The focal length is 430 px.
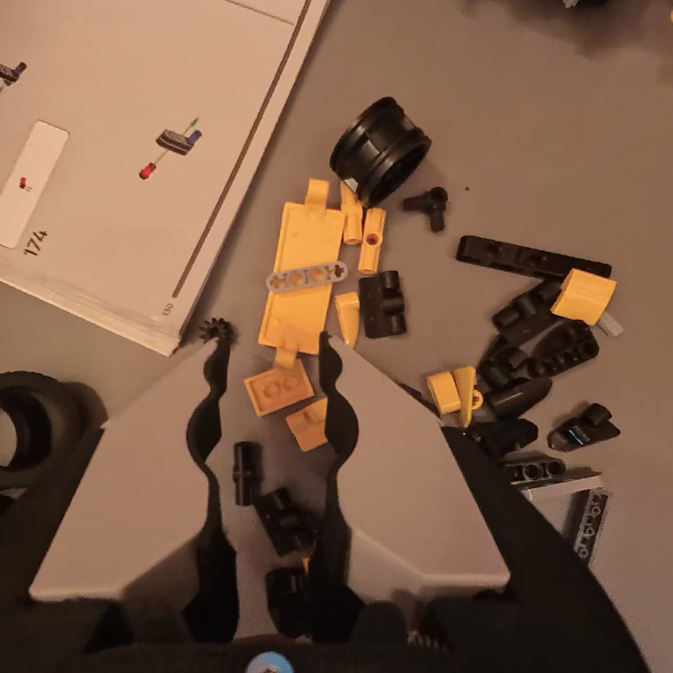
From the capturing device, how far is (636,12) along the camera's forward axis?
19.9 cm

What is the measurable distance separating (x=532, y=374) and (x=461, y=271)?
47 millimetres

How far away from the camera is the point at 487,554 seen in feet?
0.225

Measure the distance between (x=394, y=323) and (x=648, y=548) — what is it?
12.5 cm

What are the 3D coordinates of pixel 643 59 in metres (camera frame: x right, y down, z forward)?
(0.114, -0.103, 0.197)

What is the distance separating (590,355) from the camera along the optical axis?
17.3 cm

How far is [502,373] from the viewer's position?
169mm

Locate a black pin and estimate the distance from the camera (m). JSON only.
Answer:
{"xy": [247, 469], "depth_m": 0.159}

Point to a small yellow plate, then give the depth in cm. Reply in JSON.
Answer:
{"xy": [277, 389], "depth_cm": 16.7}

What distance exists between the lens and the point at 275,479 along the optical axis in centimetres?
16.5

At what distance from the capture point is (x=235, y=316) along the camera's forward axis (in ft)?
0.571

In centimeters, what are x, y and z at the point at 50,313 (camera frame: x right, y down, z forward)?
(-12.1, -0.8, 16.8)

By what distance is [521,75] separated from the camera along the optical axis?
19.4 cm

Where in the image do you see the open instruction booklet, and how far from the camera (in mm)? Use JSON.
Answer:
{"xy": [54, 88], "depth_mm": 178}

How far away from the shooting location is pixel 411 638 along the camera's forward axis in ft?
0.208

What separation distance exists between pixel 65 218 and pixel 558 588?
0.647ft
